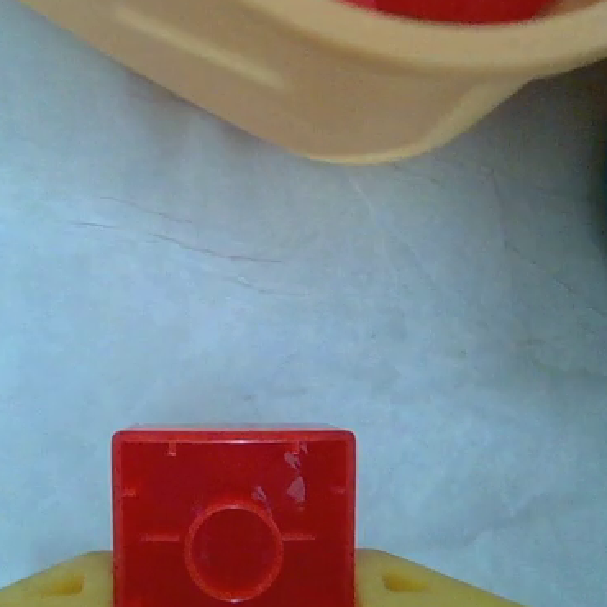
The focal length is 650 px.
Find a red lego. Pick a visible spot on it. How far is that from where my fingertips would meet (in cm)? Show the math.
Where the fingertips would meet: pixel (233, 588), depth ≈ 9.3 cm
Red lego: pixel (233, 519), depth ≈ 7.6 cm
Ahead = object depth - fingertip depth = 7.6 - 9.3 = -1.7 cm
Right of the fingertips ≈ 0.0 cm
Down from the fingertips ≈ -1.4 cm
Distance = √(ahead² + right² + down²) = √((-1.7)² + 0.0² + (-1.4)²) = 2.2 cm
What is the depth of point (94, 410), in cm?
13.8
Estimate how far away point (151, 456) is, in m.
0.078
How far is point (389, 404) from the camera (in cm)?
13.9
